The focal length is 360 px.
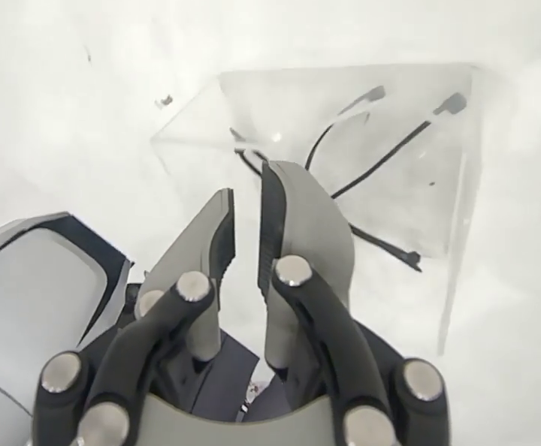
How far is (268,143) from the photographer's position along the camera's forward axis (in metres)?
0.15

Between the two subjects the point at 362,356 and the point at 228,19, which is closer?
the point at 362,356

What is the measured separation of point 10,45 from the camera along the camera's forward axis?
6.58 inches

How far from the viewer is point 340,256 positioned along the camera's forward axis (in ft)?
0.28

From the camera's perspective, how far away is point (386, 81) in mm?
112

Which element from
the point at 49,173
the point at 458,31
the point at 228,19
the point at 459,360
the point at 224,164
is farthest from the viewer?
the point at 49,173

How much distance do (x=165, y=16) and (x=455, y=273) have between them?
0.16 meters

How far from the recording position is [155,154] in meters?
0.19

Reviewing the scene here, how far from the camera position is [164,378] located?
7.1 centimetres

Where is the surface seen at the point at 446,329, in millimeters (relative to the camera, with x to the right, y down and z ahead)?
(93, 55, 200)

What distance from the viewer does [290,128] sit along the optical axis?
139 millimetres

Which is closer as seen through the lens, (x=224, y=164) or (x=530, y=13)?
(x=530, y=13)

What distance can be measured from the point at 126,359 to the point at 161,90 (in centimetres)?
12.0

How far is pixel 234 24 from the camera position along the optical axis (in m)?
0.12

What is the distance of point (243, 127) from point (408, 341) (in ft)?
0.53

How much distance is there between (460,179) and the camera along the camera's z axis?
0.422ft

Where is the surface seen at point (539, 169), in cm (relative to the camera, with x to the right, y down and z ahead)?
(8.4, -1.7, 11.5)

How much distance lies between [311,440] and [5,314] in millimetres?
477

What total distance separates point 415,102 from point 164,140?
0.12 metres

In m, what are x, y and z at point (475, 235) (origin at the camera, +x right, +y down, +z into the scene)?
(0.079, 0.004, 0.144)

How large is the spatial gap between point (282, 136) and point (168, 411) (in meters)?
0.11

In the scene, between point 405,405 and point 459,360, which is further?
point 459,360

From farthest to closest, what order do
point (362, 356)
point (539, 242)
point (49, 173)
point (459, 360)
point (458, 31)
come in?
point (49, 173) > point (459, 360) > point (539, 242) > point (458, 31) > point (362, 356)
